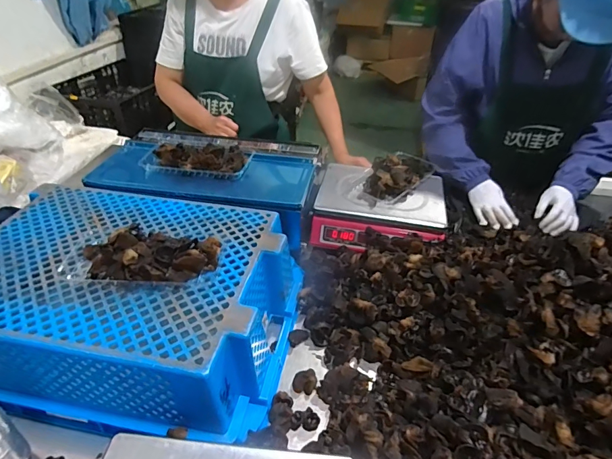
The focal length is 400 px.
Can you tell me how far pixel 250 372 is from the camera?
57.7 cm

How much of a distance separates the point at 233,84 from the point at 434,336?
905 mm

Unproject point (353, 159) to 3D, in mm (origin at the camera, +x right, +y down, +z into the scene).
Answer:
(150, -219, 1249)

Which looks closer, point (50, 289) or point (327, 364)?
point (50, 289)

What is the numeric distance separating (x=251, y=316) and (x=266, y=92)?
0.841 meters

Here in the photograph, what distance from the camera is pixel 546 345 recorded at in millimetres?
614

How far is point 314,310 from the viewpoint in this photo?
75.0 centimetres

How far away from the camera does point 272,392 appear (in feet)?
2.101

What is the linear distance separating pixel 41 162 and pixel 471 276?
4.109 feet

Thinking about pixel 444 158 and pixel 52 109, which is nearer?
pixel 444 158

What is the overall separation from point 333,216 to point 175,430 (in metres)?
0.527

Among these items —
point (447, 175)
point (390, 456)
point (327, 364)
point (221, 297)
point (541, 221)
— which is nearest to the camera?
point (390, 456)

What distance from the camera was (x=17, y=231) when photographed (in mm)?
710

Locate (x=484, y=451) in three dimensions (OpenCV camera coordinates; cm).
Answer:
(21.4, 26.7, 47.9)

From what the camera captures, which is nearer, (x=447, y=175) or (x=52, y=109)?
(x=447, y=175)

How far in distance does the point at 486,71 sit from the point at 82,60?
69.67 inches

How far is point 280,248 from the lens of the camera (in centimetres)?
69.3

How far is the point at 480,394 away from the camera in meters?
0.570

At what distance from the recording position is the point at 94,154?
1.320 metres

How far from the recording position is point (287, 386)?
659 millimetres

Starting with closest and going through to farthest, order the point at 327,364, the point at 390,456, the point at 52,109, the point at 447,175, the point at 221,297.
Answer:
the point at 390,456 → the point at 221,297 → the point at 327,364 → the point at 447,175 → the point at 52,109

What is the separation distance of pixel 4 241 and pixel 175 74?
755mm

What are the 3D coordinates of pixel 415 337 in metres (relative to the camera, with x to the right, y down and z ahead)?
(0.189, 0.188, 0.691)
